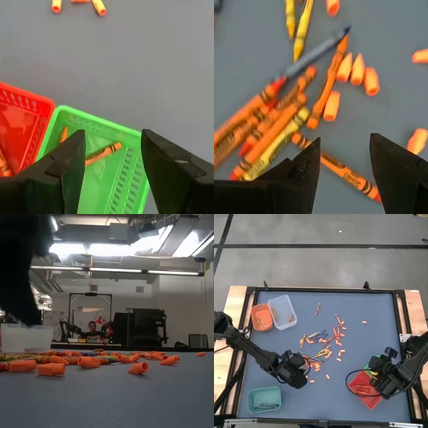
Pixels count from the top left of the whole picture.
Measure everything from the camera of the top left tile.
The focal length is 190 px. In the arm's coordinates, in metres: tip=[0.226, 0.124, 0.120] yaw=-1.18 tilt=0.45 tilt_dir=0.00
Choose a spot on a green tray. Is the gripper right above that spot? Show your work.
Green tray: at (109, 155)
Where the gripper would land: (90, 128)
Error right in the image ≈ 0.030 m
Error up in the image ≈ -0.036 m
Image right, in the arm's axes = (cos(yaw), sin(yaw)) = (cos(-1.18), sin(-1.18)) = (0.381, -0.925)
Image up, in the arm's axes = (-sin(yaw), cos(yaw)) = (0.925, 0.381)
Move = error right × image right + error up × image up = 0.030 × (0.381, -0.925) + (-0.036) × (0.925, 0.381) = (-0.022, -0.041) m
Goal = tip + move = (0.226, 0.124) + (-0.022, -0.041) = (0.204, 0.083) m
Distance to move = √((-0.022)² + (-0.041)²) = 0.047 m
Lined up (within 0.02 m)? 0.047 ≥ 0.02, so no
